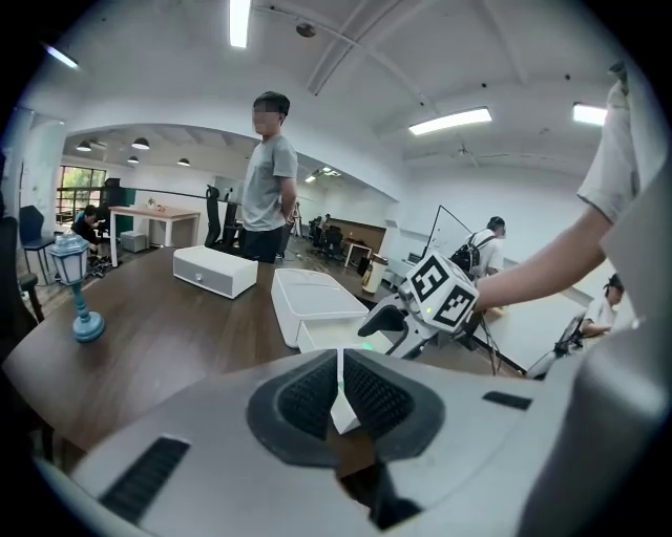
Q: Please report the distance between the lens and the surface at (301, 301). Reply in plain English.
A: I'd estimate 1.1 feet.
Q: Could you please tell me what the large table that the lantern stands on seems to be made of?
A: Dark brown wood
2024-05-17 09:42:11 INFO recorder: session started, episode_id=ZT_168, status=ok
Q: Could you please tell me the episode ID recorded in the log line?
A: The episode ID in the log line is ZT_168.
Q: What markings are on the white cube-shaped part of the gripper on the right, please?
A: Black-and-white square fiducial markers
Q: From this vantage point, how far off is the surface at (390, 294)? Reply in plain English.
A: It's about 2.7 feet away.
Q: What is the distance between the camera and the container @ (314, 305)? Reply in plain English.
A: Estimated at 1.1 feet.
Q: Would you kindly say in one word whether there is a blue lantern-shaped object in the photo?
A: Yes
